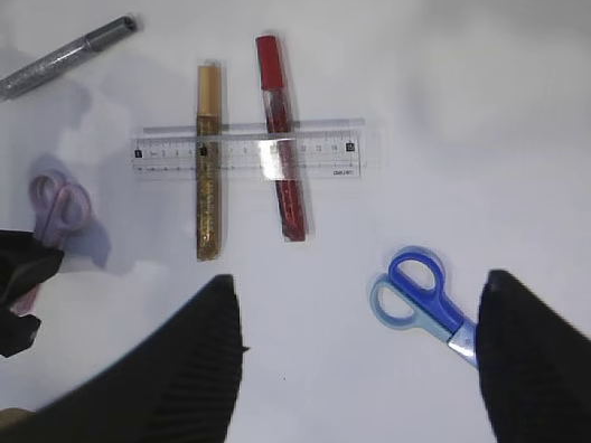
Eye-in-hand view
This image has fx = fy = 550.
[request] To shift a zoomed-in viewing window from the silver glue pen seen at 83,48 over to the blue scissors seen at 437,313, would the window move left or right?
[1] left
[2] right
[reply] [2] right
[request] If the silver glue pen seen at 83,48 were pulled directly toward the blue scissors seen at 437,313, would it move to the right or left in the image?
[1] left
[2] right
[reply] [2] right
